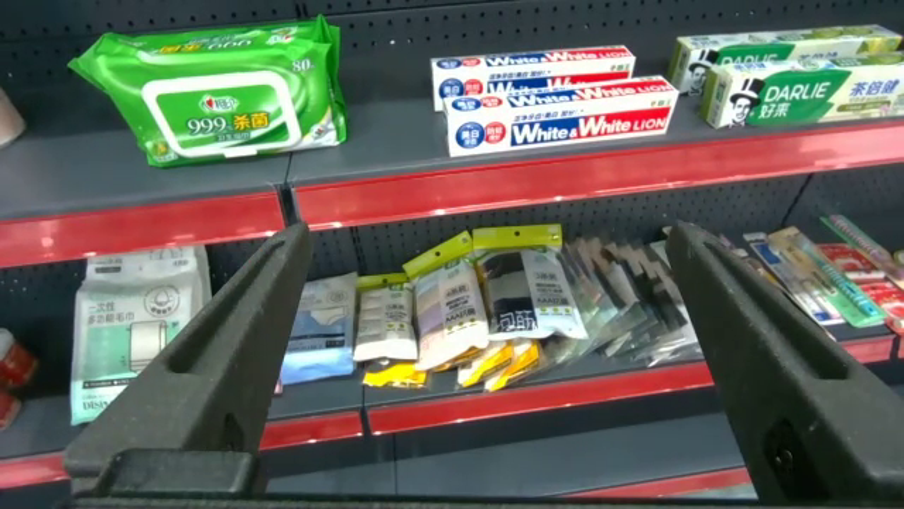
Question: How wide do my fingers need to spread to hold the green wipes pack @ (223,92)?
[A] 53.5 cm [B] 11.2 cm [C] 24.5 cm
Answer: [B] 11.2 cm

